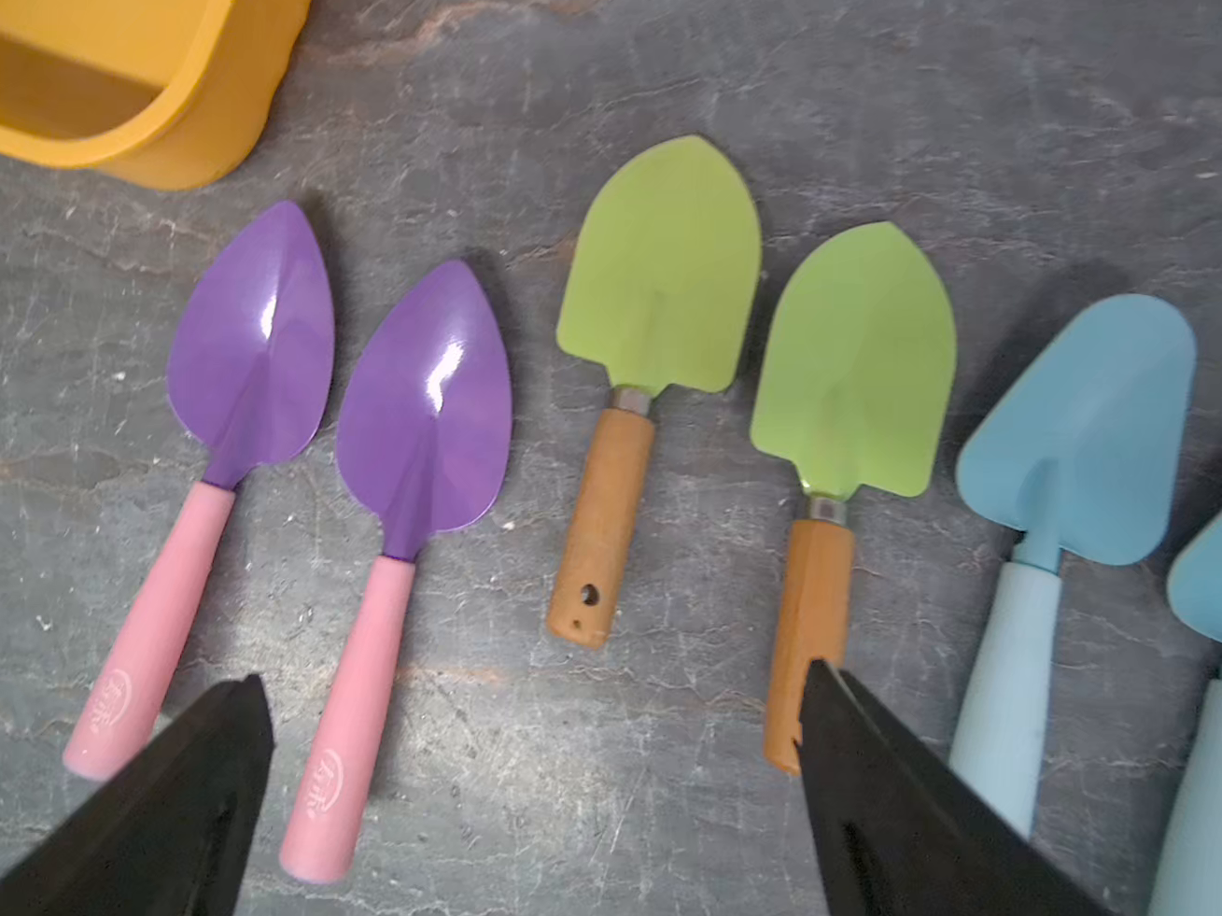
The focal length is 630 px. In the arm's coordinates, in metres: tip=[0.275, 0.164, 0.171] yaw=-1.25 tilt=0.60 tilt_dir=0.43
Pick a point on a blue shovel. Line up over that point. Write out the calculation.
Blue shovel: at (1067, 463)
Where the gripper would land: (551, 577)
Offset right in the image ≈ 0.191 m
Offset up in the image ≈ 0.041 m
Image right, in the arm's axes = (cos(yaw), sin(yaw)) = (cos(-1.25), sin(-1.25)) = (0.315, -0.949)
Image up, in the arm's axes = (-sin(yaw), cos(yaw)) = (0.949, 0.315)
Move = offset right × image right + offset up × image up = 0.191 × (0.315, -0.949) + 0.041 × (0.949, 0.315) = (0.099, -0.168) m
Goal = tip + move = (0.275, 0.164) + (0.099, -0.168) = (0.374, -0.004) m
Length of the move = √(0.099² + (-0.168)²) = 0.195 m
Already lined up (within 0.02 m)? 0.195 ≥ 0.02, so no
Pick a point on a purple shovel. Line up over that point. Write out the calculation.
Purple shovel: at (251, 358)
Where the gripper would land: (551, 577)
Offset right in the image ≈ -0.129 m
Offset up in the image ≈ 0.079 m
Image right, in the arm's axes = (cos(yaw), sin(yaw)) = (cos(-1.25), sin(-1.25)) = (0.315, -0.949)
Image up, in the arm's axes = (-sin(yaw), cos(yaw)) = (0.949, 0.315)
Move = offset right × image right + offset up × image up = -0.129 × (0.315, -0.949) + 0.079 × (0.949, 0.315) = (0.034, 0.147) m
Goal = tip + move = (0.275, 0.164) + (0.034, 0.147) = (0.309, 0.311) m
Length of the move = √(0.034² + 0.147²) = 0.151 m
Already lined up (within 0.02 m)? 0.151 ≥ 0.02, so no
